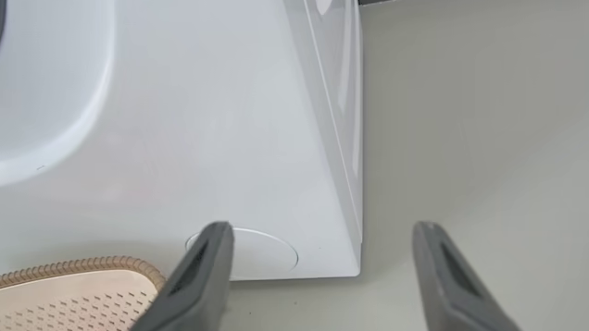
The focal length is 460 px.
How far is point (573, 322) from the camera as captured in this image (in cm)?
42.6

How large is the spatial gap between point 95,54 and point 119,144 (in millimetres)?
70

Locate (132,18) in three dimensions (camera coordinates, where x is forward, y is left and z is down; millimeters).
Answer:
(264, 89, -81)

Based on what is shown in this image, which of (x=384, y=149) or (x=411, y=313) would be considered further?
(x=384, y=149)

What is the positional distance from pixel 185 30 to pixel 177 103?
0.186 ft

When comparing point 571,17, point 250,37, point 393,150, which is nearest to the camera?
point 250,37

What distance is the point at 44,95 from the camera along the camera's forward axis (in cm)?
34.5

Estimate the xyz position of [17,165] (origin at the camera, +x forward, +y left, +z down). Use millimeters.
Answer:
(395, 235, 1)

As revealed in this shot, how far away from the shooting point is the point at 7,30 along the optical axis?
306mm

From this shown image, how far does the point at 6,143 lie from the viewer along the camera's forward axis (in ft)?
1.276

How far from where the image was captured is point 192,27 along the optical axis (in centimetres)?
26.6

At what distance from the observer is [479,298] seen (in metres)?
0.084

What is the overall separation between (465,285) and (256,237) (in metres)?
0.351

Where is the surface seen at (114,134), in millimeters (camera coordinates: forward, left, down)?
(338, 130, -22)

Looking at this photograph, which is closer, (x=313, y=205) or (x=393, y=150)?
(x=313, y=205)

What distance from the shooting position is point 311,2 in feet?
1.128

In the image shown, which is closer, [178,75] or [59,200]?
[178,75]

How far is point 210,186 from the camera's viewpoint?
37.7 centimetres

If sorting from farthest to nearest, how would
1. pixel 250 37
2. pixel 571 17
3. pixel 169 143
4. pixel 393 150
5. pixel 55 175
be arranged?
pixel 571 17
pixel 393 150
pixel 55 175
pixel 169 143
pixel 250 37

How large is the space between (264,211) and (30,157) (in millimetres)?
199

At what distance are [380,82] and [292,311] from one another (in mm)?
396

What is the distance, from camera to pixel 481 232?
20.33 inches

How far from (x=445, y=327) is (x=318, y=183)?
0.283m
